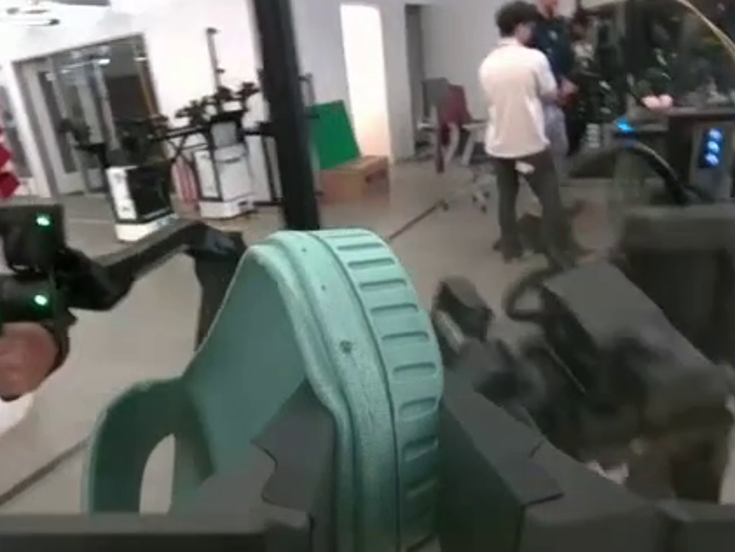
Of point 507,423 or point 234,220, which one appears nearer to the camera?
point 507,423

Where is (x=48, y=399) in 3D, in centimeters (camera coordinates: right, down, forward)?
(-177.3, 68.1, 297.9)

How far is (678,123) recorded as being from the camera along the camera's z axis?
3.683 metres

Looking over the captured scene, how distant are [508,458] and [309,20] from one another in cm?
645.5

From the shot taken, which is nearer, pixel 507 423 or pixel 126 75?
pixel 507 423

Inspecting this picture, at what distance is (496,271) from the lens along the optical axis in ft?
13.087

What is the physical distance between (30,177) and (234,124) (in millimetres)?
2144

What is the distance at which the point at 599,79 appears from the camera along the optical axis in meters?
4.466

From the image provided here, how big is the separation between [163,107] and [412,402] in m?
6.256

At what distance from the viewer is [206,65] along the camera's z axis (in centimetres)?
569.5

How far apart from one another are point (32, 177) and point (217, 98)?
2045 mm

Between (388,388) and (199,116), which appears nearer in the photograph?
(388,388)

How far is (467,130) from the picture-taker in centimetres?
599.6

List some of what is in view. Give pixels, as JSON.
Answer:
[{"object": "strap", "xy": [140, 446]}]

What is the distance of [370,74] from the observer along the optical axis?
20.289 feet

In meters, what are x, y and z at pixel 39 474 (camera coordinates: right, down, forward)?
(-1.454, 0.877, 2.362)

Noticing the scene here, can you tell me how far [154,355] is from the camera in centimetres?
335.3

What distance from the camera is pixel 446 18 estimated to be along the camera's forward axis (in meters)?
5.963
